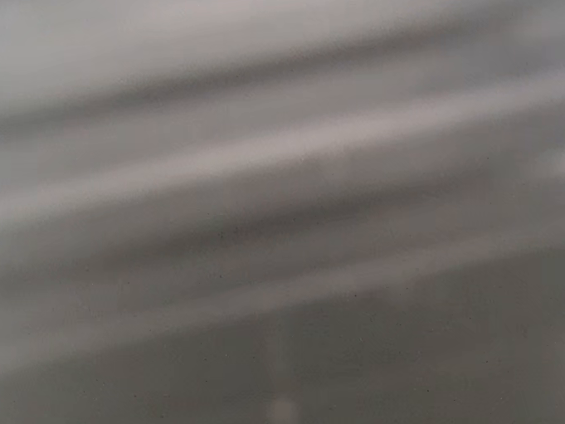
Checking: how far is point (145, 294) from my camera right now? Estimated at 4.2 in.
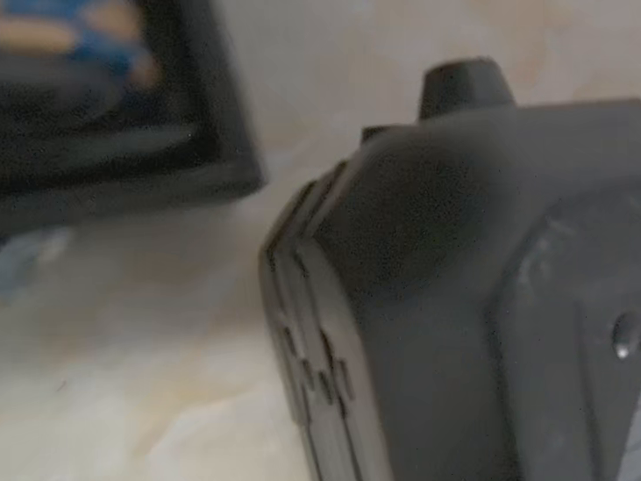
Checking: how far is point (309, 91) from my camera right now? Estimated at 5.8 in.
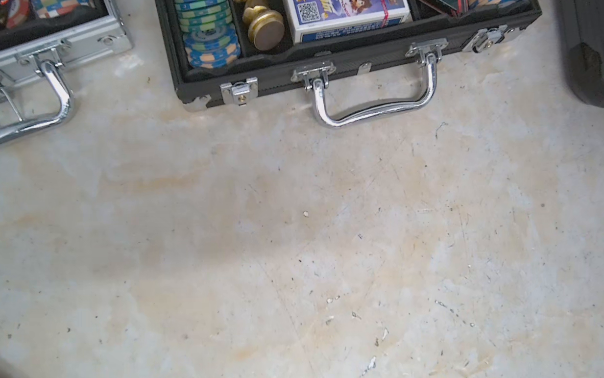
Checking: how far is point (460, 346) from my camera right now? Estimated at 9.7 in.
